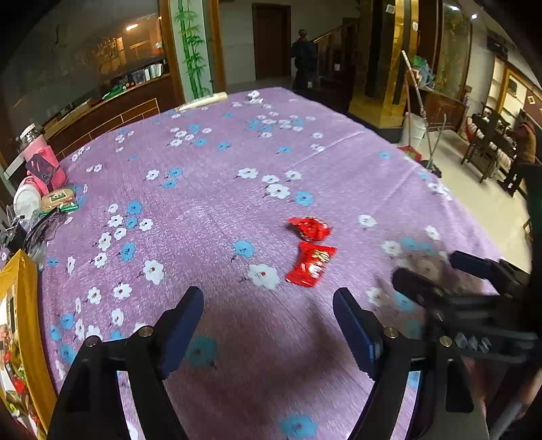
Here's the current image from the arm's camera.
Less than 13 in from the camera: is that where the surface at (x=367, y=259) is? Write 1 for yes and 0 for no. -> 1
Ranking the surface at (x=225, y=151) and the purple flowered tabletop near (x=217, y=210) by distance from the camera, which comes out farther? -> the surface at (x=225, y=151)
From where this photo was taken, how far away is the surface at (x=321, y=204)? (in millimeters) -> 218 mm
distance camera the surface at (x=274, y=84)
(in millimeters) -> 3243 mm
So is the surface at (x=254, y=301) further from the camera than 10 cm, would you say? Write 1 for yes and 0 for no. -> 1
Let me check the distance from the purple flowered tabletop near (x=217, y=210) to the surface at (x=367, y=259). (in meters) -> 0.157 m
